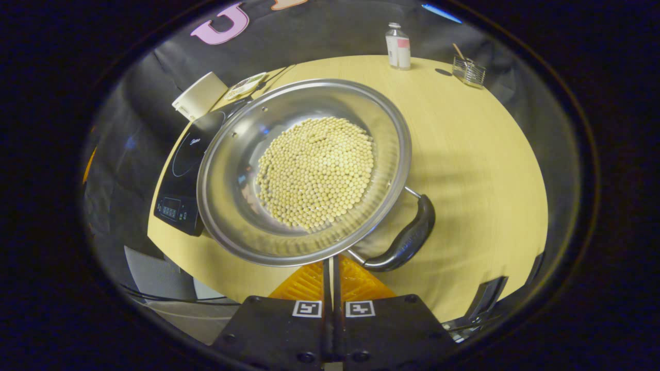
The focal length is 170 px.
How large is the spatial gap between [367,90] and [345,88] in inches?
1.37

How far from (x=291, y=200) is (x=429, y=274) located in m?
0.210

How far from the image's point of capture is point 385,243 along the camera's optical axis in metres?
0.182

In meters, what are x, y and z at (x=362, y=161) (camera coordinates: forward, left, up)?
(0.207, -0.041, 0.041)

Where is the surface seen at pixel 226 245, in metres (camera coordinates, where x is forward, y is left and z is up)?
(0.140, 0.109, -0.066)

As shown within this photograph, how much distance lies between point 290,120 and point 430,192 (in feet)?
0.830

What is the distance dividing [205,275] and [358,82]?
584 mm

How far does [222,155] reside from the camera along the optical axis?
0.716ft

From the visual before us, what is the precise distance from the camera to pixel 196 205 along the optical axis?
0.203m

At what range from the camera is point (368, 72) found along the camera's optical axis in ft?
1.101

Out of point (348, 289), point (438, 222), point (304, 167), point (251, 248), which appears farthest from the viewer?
point (304, 167)

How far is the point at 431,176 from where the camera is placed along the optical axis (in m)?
0.200

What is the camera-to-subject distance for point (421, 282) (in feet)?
0.492

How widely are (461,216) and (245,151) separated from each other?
0.347m

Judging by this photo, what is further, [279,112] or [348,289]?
[279,112]

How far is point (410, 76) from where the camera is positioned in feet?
0.987

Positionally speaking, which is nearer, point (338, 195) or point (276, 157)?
point (338, 195)

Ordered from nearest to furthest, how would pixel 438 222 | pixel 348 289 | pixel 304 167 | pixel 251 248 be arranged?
pixel 348 289 → pixel 251 248 → pixel 438 222 → pixel 304 167

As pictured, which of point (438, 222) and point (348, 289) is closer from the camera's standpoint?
point (348, 289)

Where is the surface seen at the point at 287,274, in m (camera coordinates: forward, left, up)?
(0.187, 0.057, -0.127)

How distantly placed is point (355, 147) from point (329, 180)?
0.063 m

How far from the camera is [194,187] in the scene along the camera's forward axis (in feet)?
0.714

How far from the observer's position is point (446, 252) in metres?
0.157
